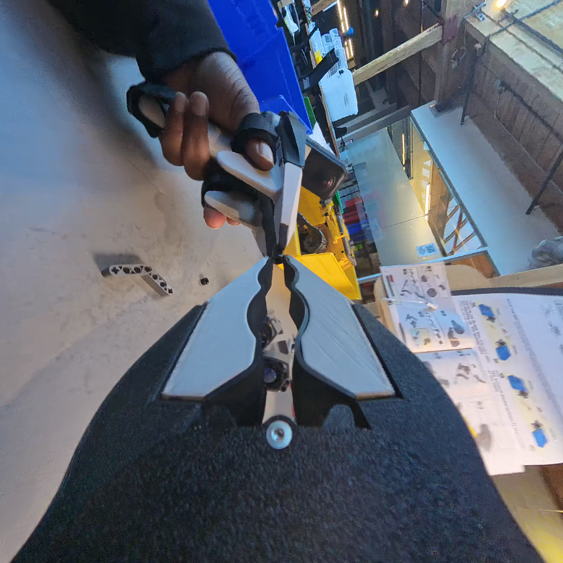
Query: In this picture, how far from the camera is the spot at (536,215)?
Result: It's roughly 346.3 cm from the lens.
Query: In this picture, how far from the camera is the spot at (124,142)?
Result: It's roughly 19.5 cm from the lens.
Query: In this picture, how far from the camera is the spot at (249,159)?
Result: It's roughly 16.9 cm from the lens.
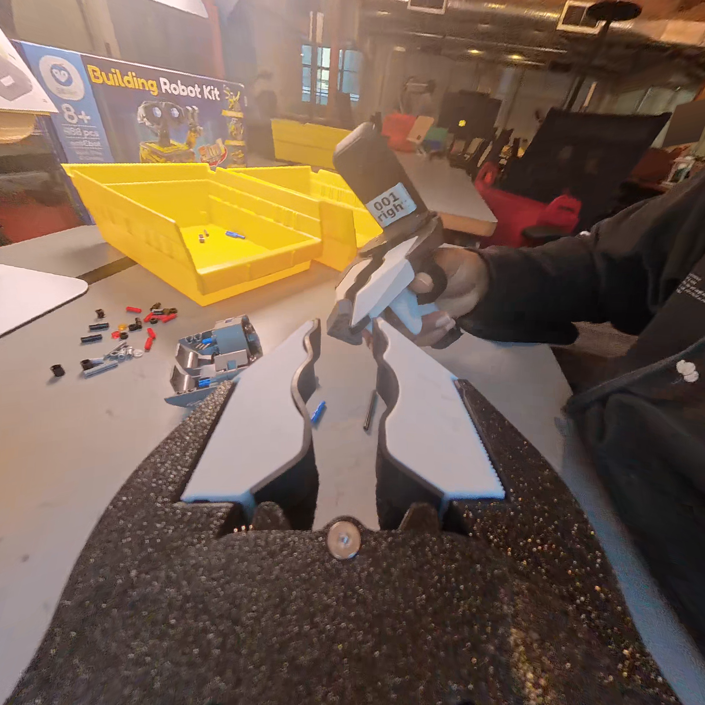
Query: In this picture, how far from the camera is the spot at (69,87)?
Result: It's roughly 41.5 cm from the lens.
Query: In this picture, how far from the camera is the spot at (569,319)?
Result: It's roughly 39.5 cm from the lens.
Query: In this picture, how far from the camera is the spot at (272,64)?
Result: It's roughly 63.6 cm from the lens.
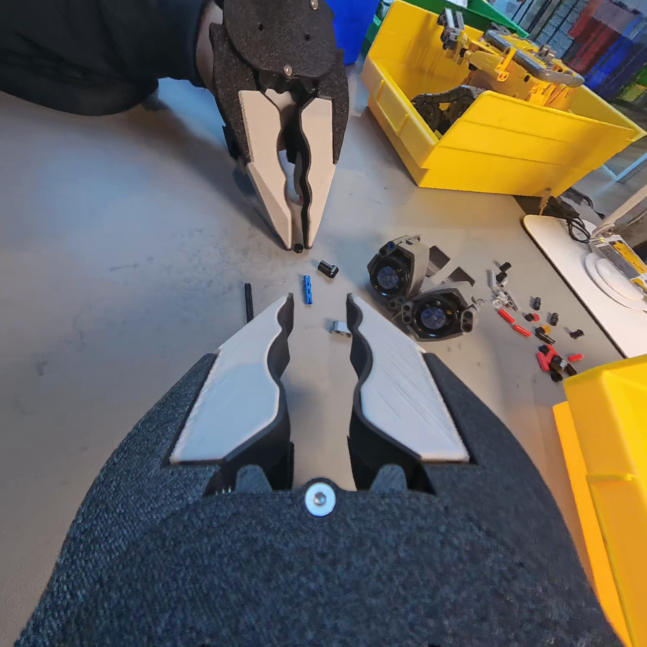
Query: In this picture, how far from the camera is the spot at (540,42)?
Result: It's roughly 372.5 cm from the lens.
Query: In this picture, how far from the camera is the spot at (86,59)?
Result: It's roughly 22.5 cm from the lens.
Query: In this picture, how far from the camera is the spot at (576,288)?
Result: It's roughly 30.2 cm from the lens.
